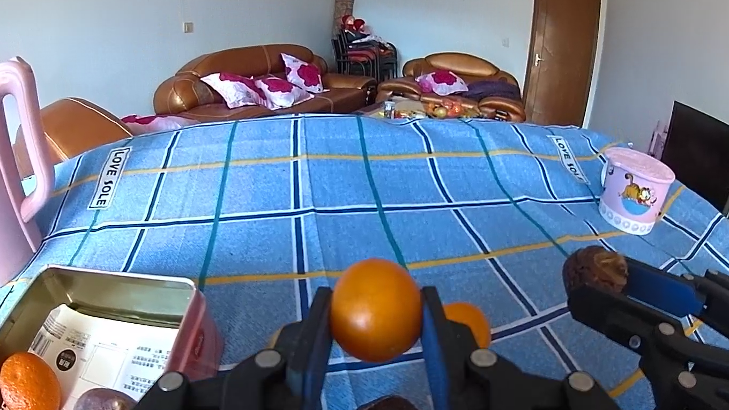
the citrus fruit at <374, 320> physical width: 30 mm
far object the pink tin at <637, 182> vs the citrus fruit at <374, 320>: The pink tin
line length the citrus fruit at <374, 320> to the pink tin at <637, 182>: 362 mm
